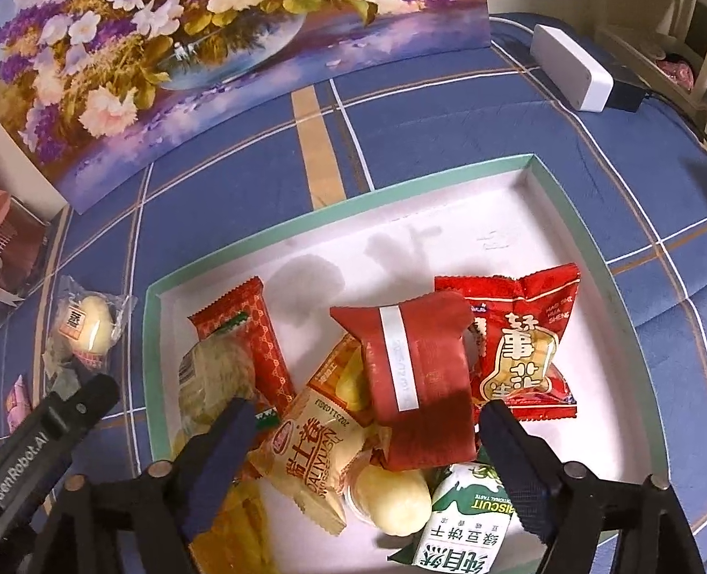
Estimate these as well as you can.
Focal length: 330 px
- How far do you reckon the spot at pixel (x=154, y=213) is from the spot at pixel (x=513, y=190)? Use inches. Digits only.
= 12.7
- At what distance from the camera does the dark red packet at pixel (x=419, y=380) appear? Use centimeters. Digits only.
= 12.0
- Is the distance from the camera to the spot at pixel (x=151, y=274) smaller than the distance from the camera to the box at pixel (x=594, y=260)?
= no
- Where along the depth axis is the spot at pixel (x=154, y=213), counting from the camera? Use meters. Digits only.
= 0.287
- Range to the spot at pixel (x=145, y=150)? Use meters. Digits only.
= 0.315
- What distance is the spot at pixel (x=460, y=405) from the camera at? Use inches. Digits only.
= 4.7
